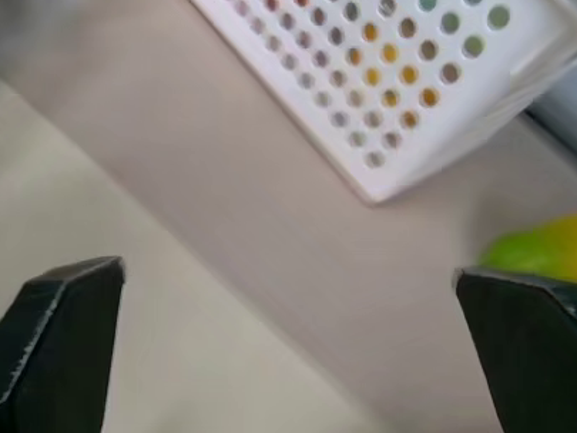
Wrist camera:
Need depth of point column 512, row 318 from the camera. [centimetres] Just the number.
8.6
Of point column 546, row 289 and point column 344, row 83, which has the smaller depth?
point column 546, row 289
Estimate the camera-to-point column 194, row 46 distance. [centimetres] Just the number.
34.8
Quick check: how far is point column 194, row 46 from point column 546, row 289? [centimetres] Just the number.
30.7
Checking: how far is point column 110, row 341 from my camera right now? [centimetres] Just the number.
9.3
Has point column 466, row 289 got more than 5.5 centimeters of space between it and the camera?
Yes.
